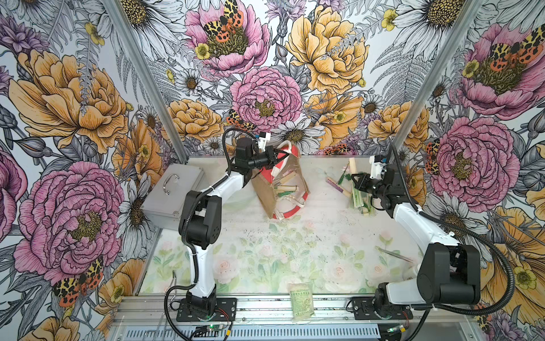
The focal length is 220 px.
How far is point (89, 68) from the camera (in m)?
0.641
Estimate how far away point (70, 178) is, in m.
0.586
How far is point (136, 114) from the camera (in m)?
0.863
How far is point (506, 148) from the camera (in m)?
0.641
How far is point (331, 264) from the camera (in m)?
0.863
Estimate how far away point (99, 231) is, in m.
0.678
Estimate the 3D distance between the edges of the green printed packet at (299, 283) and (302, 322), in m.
0.118
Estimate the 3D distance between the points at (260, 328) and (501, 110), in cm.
102.3
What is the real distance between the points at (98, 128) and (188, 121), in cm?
44.3
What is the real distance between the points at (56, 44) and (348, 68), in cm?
93.8
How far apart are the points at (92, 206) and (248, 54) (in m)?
0.758
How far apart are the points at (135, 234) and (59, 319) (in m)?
0.329
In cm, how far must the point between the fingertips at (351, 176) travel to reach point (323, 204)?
22.5
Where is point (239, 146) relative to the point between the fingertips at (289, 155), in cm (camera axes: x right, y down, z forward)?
-17.7, -1.6, -13.8
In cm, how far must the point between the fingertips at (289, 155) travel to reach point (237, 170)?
23.8
